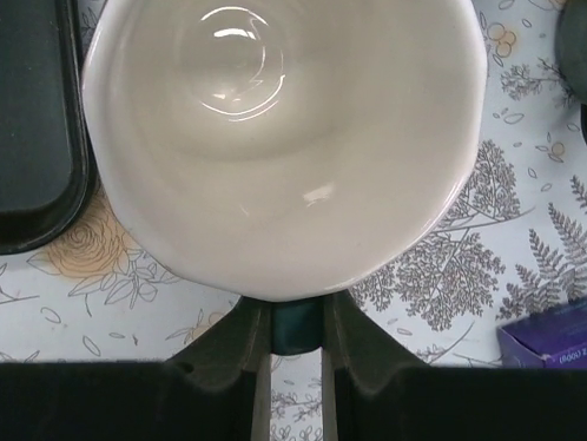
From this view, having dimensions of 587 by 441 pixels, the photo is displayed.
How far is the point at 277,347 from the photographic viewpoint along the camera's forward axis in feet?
0.384

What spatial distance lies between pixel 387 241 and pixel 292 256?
0.074 ft

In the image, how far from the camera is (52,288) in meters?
0.226

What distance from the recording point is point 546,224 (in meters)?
0.255

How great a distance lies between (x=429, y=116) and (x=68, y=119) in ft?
0.567

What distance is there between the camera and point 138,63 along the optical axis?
90mm

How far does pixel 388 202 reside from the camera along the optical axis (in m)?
0.109

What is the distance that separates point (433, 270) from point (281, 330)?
0.157m

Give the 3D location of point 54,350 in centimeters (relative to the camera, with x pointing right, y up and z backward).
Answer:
(-11.9, -6.5, -23.2)

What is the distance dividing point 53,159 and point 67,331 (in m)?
0.085

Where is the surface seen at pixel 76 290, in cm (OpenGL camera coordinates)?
(-10.6, -3.4, -22.8)

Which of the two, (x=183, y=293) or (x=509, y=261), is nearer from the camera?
(x=183, y=293)

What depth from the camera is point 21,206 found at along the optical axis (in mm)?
215

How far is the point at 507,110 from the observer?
24.0 centimetres

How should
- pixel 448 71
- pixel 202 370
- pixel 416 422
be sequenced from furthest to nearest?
pixel 448 71 > pixel 202 370 > pixel 416 422

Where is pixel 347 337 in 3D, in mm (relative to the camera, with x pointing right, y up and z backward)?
(11, -23, -91)

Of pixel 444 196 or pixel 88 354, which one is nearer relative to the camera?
pixel 444 196

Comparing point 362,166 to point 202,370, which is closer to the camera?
point 202,370

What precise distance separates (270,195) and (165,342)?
15.7 centimetres

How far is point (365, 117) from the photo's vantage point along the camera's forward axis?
4.43 inches

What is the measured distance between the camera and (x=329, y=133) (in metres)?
0.116

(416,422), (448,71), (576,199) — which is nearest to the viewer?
(416,422)
